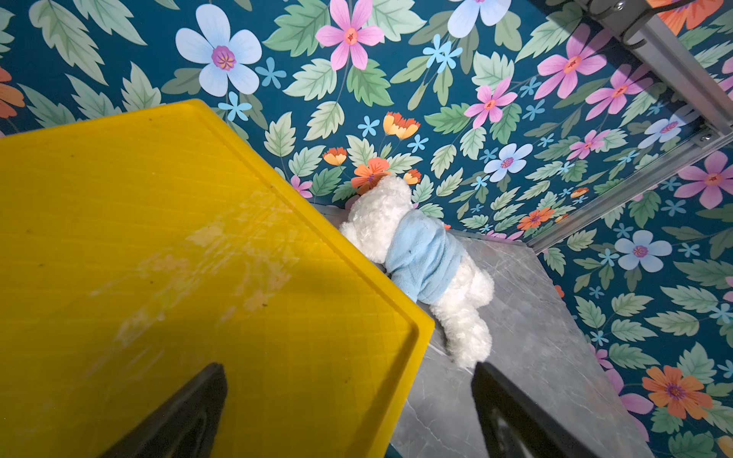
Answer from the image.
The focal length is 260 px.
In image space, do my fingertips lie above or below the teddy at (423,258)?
The fingertips appear below the teddy at (423,258) in the shot.

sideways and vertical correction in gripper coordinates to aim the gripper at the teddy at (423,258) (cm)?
Move 10.3 cm to the right and 11.6 cm down.

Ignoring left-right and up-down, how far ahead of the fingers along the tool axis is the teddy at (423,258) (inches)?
Estimated 10.1 in.

